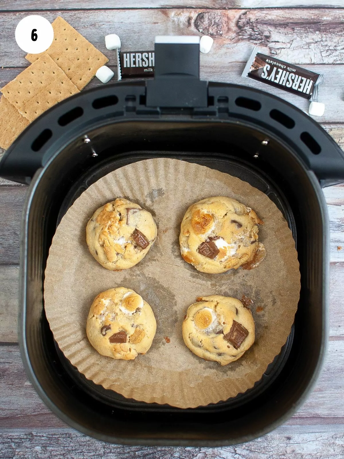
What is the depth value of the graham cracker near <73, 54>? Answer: 40 cm
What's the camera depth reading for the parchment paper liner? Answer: 38 cm
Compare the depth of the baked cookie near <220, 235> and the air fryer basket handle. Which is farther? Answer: the baked cookie
